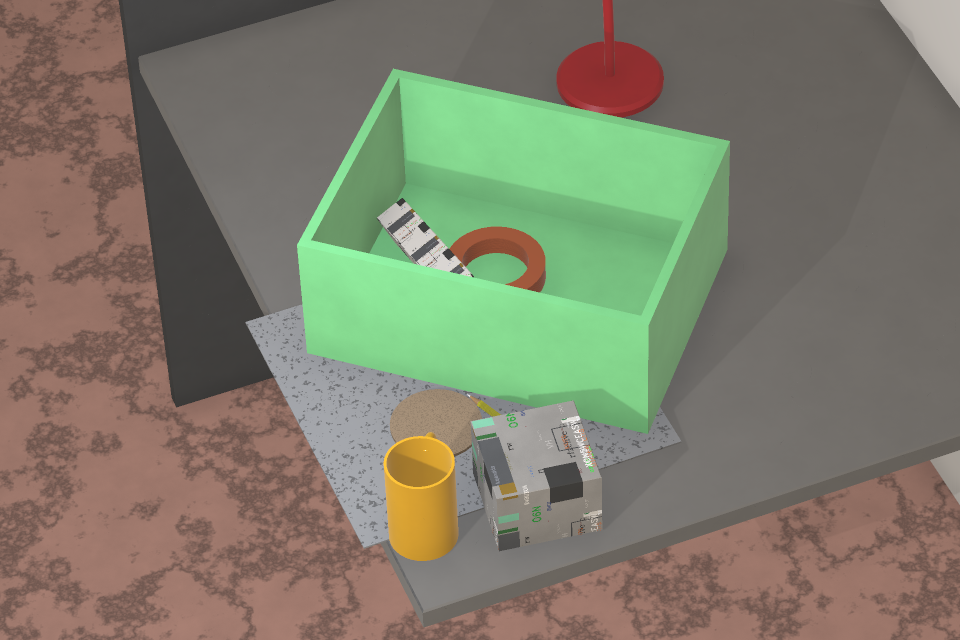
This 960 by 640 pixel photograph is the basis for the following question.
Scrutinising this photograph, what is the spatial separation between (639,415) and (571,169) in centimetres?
34.1

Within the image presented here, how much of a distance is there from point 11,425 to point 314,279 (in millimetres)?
1007

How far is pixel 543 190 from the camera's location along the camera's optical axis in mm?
4221

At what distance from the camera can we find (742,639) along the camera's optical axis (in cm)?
460.8

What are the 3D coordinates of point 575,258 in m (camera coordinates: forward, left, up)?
(4.197, -0.109, 0.070)

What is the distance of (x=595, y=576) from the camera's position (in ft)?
15.378

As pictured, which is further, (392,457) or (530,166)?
(530,166)

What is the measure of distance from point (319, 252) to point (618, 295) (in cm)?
37.5

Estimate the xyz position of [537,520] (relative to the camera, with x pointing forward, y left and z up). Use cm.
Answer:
(387.6, -6.1, -21.2)

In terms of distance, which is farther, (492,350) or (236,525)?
(236,525)

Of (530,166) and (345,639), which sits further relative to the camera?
(345,639)

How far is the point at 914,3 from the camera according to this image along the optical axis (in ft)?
14.431

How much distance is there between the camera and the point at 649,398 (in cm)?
397.4

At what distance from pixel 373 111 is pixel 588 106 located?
33.6cm

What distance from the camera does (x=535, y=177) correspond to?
4210 mm

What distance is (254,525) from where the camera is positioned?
476.5cm

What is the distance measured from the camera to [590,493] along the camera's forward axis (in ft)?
12.685

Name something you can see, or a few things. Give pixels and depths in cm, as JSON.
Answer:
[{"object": "mug", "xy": [421, 497], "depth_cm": 381.9}, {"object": "coaster", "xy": [436, 418], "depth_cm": 402.9}]
